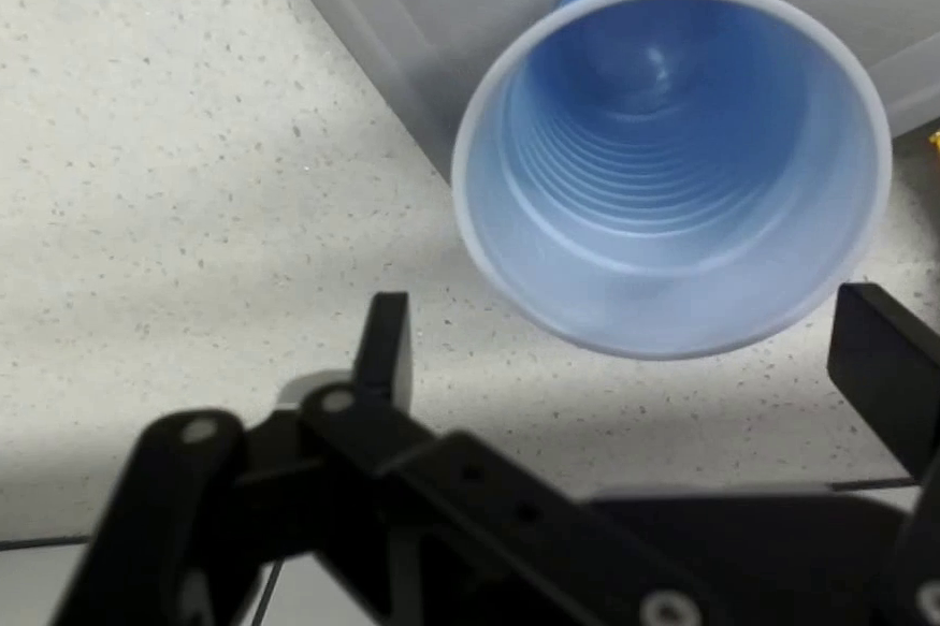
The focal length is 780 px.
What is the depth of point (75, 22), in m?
0.30
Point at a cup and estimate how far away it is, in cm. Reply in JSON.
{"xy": [673, 218], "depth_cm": 23.3}
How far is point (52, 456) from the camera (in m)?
0.43
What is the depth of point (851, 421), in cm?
35.3
